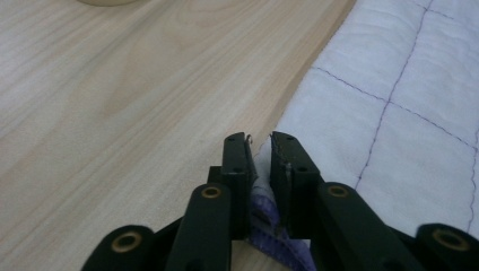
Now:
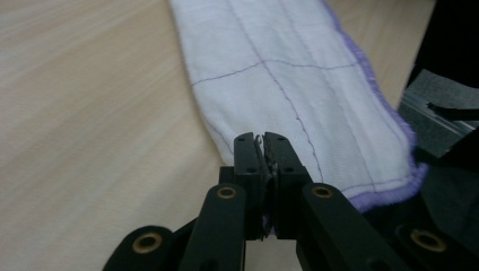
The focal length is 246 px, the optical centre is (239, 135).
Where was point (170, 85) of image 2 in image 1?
hidden
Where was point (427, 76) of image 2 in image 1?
out of view
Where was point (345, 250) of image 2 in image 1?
on the gripper
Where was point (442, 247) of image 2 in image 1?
on the gripper
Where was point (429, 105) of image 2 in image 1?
out of view
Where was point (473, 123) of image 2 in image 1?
out of view
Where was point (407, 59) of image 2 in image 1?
out of view
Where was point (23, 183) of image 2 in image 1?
out of view
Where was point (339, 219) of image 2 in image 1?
on the gripper
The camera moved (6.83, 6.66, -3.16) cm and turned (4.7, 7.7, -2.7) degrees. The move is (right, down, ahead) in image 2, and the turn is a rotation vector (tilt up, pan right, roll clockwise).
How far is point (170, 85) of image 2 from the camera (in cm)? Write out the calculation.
Same point in image 1: hidden, so can't triangulate
Depth ~ 14.8 cm
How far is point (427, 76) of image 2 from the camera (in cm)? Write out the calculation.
Same point in image 1: out of view, so can't triangulate
Depth ~ 142.4 cm
